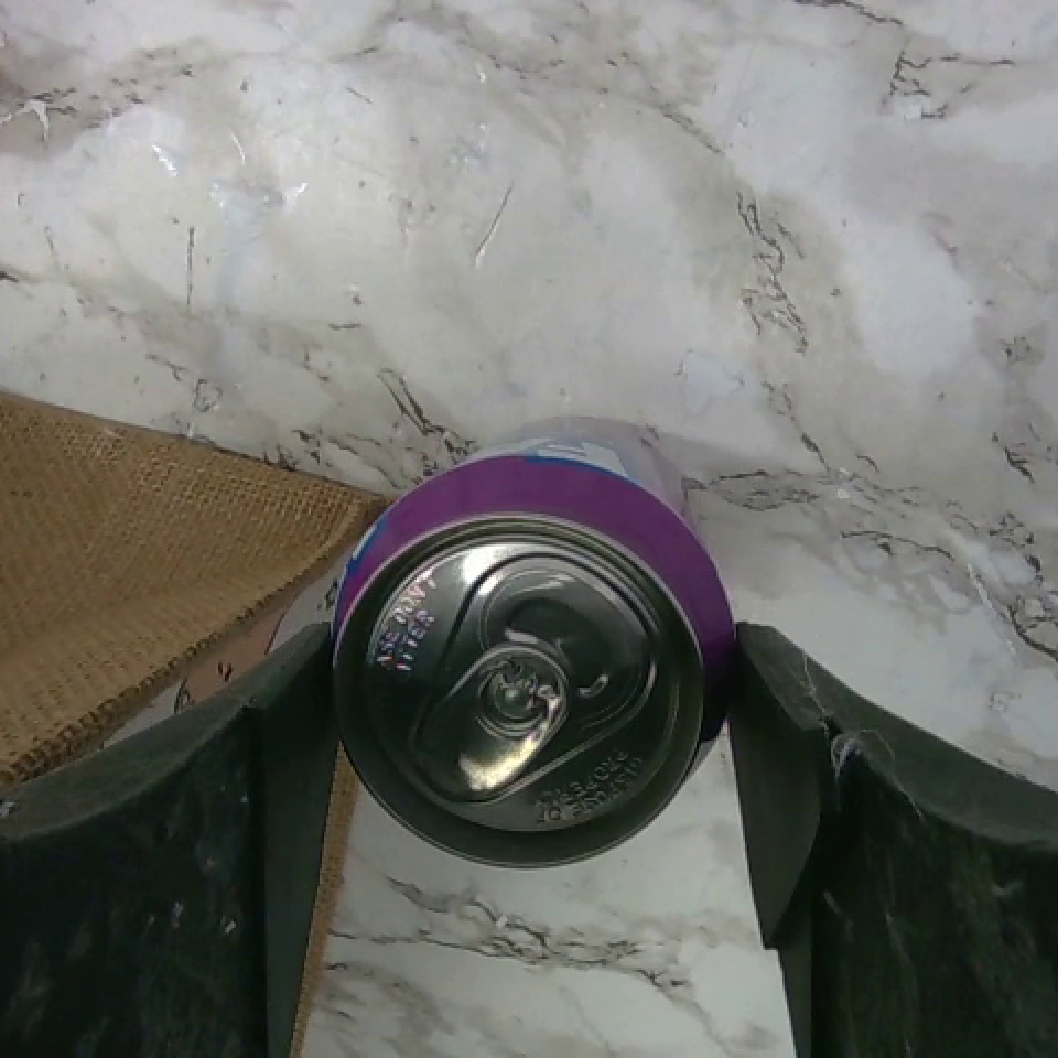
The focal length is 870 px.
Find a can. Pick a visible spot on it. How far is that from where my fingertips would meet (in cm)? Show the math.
Where the fingertips would meet: at (539, 639), depth ≈ 14.9 cm
Can: at (534, 616), depth ≈ 12.7 cm
Ahead = object depth - fingertip depth = 12.7 - 14.9 = -2.2 cm
Right of the fingertips ≈ 0.0 cm
Down from the fingertips ≈ -0.6 cm
Straight-line distance = √(ahead² + right² + down²) = √((-2.2)² + 0.0² + (-0.6)²) = 2.3 cm
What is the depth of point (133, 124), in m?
0.22
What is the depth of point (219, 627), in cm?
16.1
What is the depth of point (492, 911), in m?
0.28
